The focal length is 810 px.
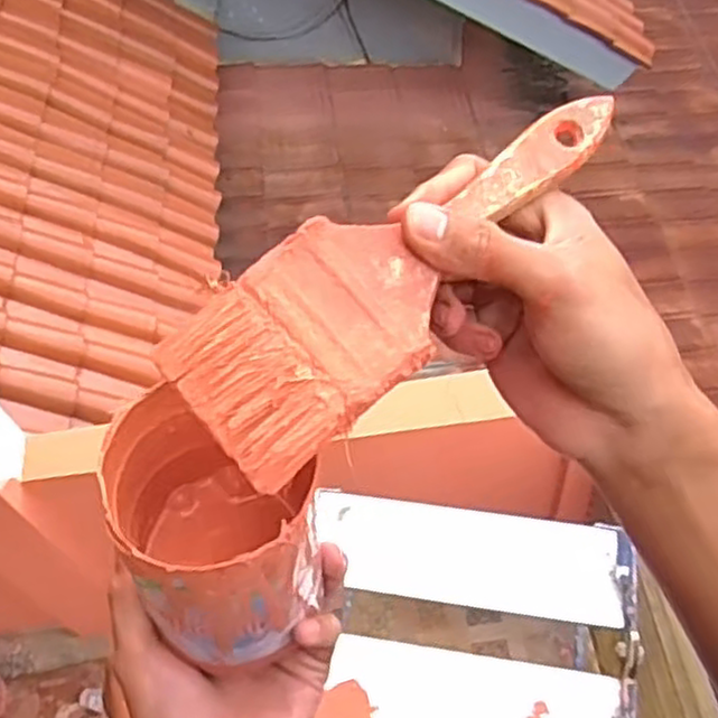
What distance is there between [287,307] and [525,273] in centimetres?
8.3

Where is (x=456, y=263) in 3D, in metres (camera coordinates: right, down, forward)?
(0.034, -0.034, 0.285)

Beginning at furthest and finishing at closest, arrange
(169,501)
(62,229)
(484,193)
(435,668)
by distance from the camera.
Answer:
(62,229), (435,668), (169,501), (484,193)

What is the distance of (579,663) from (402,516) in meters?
0.18

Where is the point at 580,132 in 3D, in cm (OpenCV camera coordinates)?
(8.7, -8.9, 31.5)

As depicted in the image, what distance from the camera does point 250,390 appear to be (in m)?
0.27

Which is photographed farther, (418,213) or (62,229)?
(62,229)

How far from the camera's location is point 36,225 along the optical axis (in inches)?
107.33

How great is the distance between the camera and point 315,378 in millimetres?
273

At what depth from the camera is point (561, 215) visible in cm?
31.3

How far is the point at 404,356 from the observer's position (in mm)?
282

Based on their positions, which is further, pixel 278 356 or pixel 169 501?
pixel 169 501

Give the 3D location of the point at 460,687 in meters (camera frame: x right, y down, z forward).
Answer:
(0.079, 0.254, 0.639)

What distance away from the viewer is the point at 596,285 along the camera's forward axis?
280 millimetres

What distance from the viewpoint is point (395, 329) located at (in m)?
0.28

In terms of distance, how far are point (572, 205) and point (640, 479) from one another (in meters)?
0.11

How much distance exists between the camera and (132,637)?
377 mm

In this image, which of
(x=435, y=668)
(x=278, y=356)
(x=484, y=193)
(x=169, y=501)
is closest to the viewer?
(x=278, y=356)

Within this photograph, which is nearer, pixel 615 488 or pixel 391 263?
pixel 391 263

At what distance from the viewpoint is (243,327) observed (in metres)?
0.28

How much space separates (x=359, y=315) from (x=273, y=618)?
0.470 feet

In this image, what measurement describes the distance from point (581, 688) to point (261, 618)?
0.38 meters

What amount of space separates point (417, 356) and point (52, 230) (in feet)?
8.97
